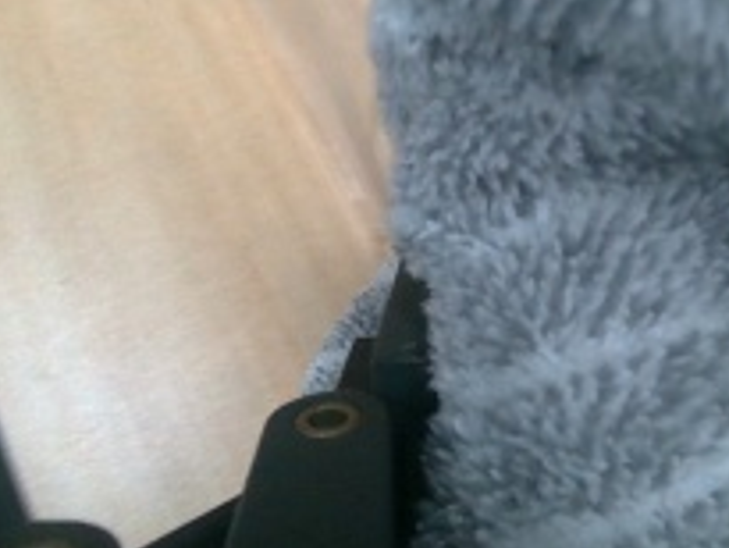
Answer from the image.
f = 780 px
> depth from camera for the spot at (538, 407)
2.7 in.
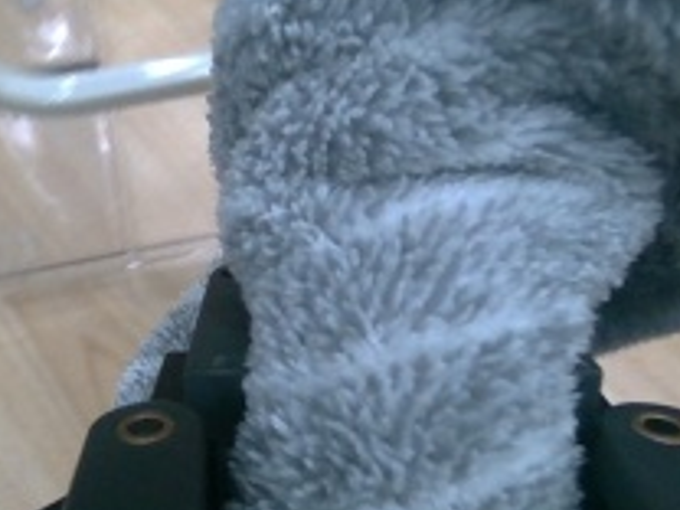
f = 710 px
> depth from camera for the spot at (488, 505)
2.6 in.
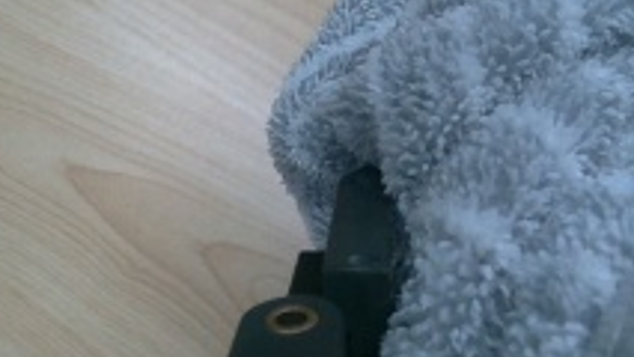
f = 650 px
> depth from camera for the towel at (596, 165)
2.7 in.
